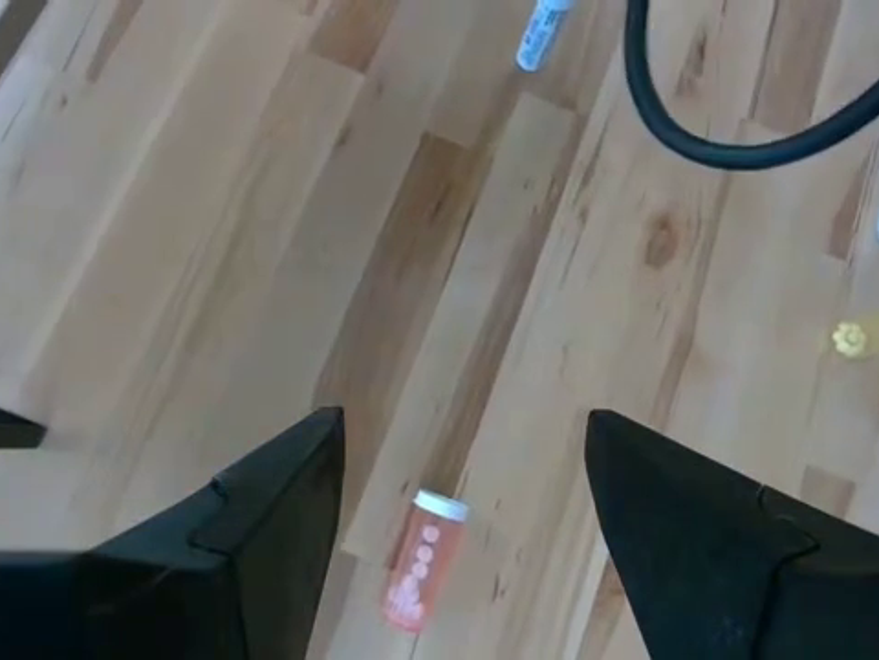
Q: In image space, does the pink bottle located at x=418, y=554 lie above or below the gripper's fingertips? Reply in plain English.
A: In the picture, the pink bottle located at x=418, y=554 is below the gripper's fingertips.
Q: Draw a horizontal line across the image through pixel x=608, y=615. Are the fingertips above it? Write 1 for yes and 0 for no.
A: 1.
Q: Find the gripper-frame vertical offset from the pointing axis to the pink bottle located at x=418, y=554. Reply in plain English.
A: The up/down offset of the pink bottle located at x=418, y=554 from the tool axis, in the gripper frame, is 152 mm down.
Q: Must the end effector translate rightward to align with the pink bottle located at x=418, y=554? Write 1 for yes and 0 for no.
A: 0
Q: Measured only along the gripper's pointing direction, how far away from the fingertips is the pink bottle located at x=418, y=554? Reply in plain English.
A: For the fingertips to be even with the pink bottle located at x=418, y=554, the arm must advance 149 mm.
